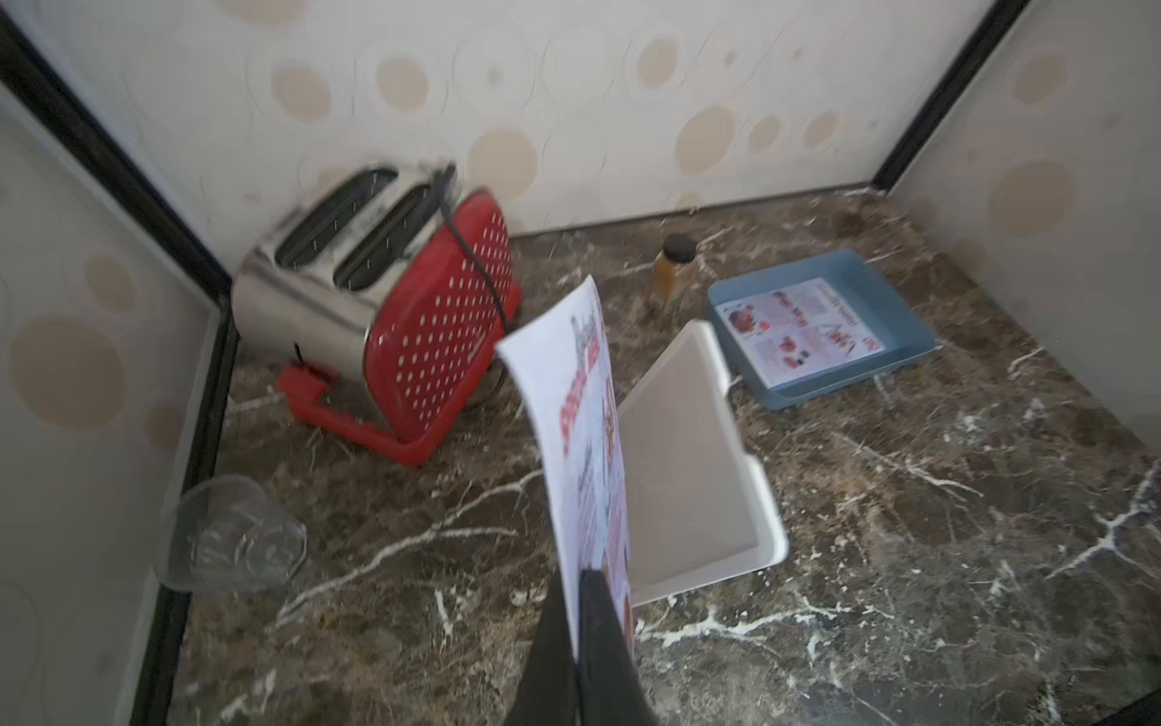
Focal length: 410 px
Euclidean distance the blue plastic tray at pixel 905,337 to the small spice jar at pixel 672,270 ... 35.7 cm
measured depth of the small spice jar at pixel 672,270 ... 52.3 cm
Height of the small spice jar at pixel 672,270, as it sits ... 10.6 cm
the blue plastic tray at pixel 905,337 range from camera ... 57.7 cm
